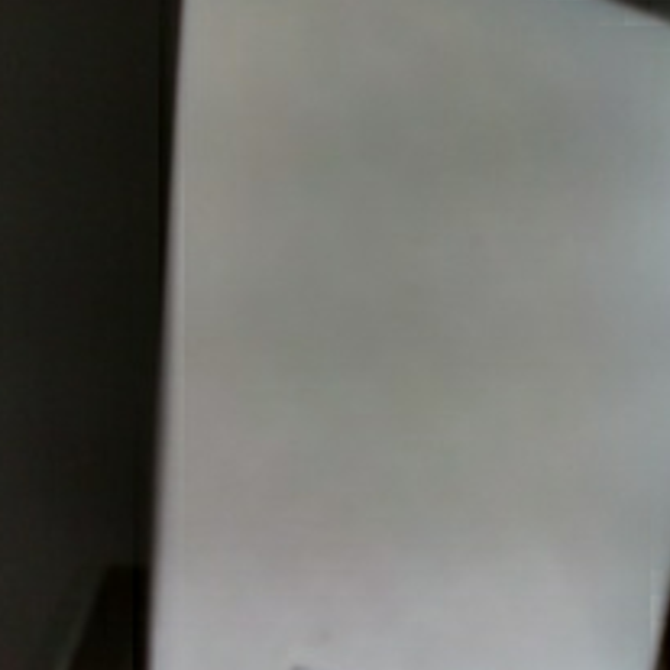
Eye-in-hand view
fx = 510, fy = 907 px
Work out how far point 322,600 is from the camera's viewpoint.
Options: 6.0 centimetres | 34.8 centimetres | 10.8 centimetres | 19.4 centimetres
Answer: 6.0 centimetres
What is the depth separation between point 270,176 and point 63,325, the farther of the two?
Options: 2.2 centimetres | 3.4 centimetres
Answer: 3.4 centimetres
Camera-to-point 296,322 range?
Options: 3.7 centimetres | 5.5 centimetres
Answer: 5.5 centimetres
How far away from the viewer does point 89,131 sit?
Options: 14.7 centimetres | 4.6 centimetres | 26.2 centimetres | 8.3 centimetres
Answer: 8.3 centimetres
Need depth of point 98,30 from the camera.
Options: 20.5 centimetres | 8.0 centimetres | 5.0 centimetres | 12.8 centimetres
Answer: 8.0 centimetres
Please report the distance between the lens and point 636,597.
Options: 23.7 centimetres | 3.0 centimetres | 5.9 centimetres | 11.9 centimetres
Answer: 5.9 centimetres
Report the point-to-point distance between point 63,325 and point 89,131.
Options: 5.7 centimetres | 1.9 centimetres | 3.3 centimetres
Answer: 1.9 centimetres
